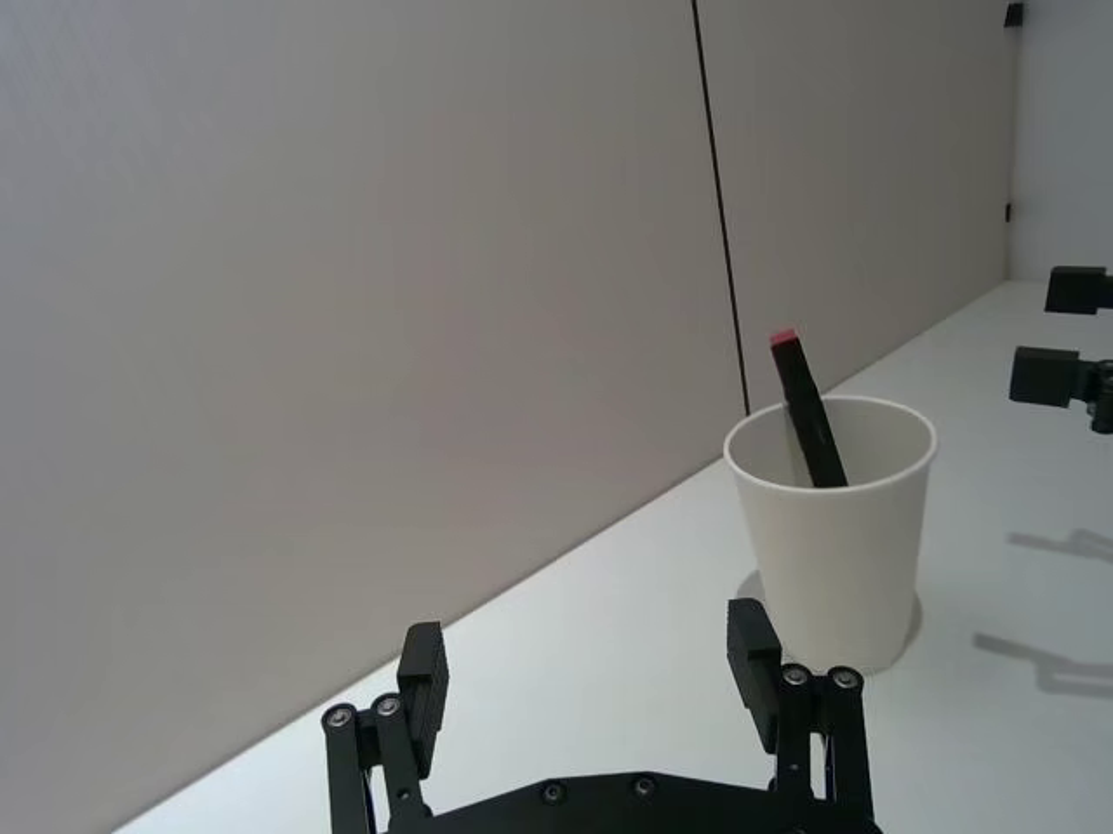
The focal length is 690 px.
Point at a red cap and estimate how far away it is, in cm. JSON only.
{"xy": [783, 337], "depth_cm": 34.3}
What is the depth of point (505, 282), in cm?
40.4
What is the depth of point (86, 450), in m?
0.298
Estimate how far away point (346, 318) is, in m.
0.354
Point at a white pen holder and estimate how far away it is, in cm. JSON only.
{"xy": [833, 548], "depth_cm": 28.7}
